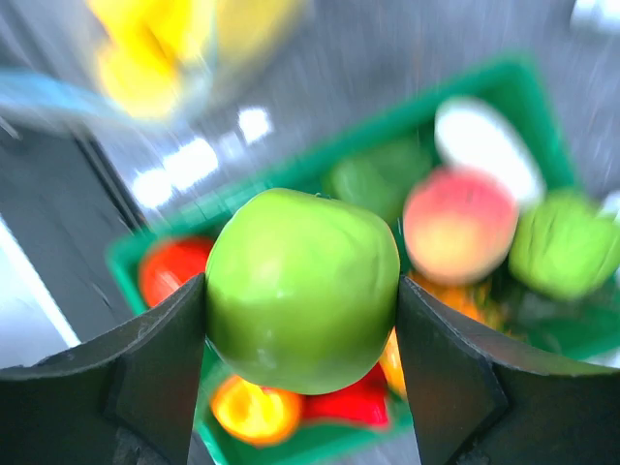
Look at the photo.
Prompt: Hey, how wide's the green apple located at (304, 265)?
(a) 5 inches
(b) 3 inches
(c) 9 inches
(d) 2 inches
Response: (b)

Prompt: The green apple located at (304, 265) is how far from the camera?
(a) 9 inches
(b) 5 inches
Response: (b)

